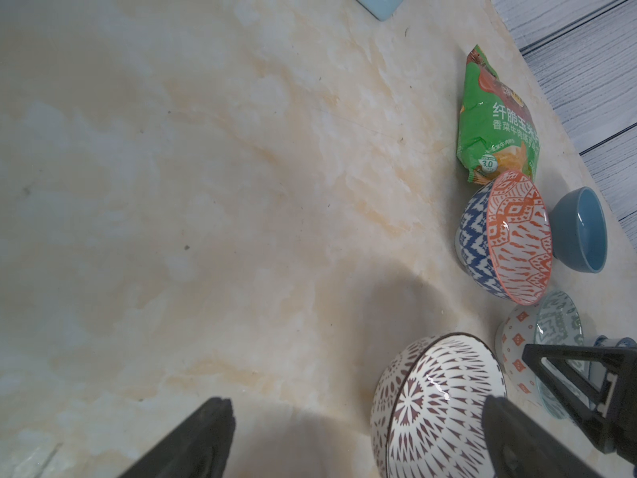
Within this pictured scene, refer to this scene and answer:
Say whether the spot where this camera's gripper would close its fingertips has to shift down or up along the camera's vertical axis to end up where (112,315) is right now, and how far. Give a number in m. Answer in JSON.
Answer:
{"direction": "up", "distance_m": 0.019}

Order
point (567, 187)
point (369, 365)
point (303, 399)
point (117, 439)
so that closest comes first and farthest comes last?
1. point (117, 439)
2. point (303, 399)
3. point (369, 365)
4. point (567, 187)

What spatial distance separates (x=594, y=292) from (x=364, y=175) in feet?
1.745

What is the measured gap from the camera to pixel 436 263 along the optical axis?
0.811 feet

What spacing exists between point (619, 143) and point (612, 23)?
0.213 metres

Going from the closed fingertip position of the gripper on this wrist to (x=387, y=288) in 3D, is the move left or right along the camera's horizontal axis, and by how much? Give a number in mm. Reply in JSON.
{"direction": "right", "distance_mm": 49}

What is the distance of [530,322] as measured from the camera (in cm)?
23.5

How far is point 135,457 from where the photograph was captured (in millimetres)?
137

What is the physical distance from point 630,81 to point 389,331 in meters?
0.506

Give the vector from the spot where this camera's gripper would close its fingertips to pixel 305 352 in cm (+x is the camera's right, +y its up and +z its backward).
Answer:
(-1.8, -1.8, -8.7)

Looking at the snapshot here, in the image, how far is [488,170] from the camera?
0.253 m

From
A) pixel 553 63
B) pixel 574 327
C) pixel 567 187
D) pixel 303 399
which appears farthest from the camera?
pixel 567 187

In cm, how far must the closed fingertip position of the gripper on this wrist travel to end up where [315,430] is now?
10.7

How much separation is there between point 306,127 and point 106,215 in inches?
5.11

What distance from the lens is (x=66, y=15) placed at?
14.8cm

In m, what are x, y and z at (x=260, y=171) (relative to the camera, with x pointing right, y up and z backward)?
(-0.036, 0.041, -0.182)

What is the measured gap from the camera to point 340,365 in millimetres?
190

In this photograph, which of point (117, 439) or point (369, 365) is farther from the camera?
point (369, 365)

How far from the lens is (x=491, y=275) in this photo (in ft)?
0.698

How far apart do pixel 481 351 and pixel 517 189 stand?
6.33 inches

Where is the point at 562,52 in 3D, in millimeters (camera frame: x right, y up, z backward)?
(346, 247, -352)

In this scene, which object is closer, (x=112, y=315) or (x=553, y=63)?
(x=112, y=315)

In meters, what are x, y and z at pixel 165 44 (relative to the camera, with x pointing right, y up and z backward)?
(-0.085, 0.103, -0.166)

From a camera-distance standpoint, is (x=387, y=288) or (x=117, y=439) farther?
(x=387, y=288)

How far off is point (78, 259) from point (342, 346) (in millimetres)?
155

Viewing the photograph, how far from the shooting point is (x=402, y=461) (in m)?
0.181

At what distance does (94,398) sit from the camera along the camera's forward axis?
0.437ft
